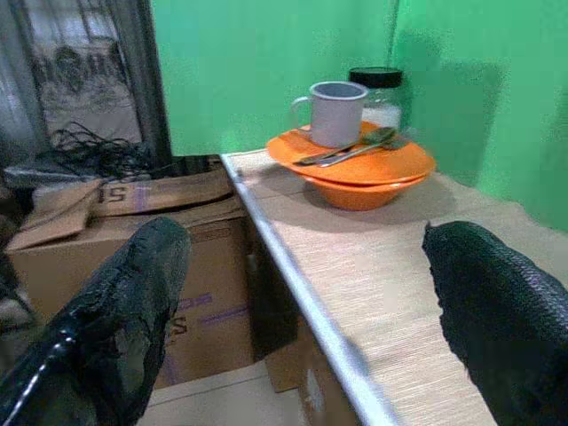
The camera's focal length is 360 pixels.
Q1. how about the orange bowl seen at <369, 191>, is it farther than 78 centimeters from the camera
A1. no

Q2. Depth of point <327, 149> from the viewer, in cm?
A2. roughly 53 centimeters

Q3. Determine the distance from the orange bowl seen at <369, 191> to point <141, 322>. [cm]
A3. roughly 37 centimeters

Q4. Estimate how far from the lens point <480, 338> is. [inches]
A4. roughly 3 inches

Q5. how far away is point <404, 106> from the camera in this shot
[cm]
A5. roughly 65 centimeters

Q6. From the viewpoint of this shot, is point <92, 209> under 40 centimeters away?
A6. no

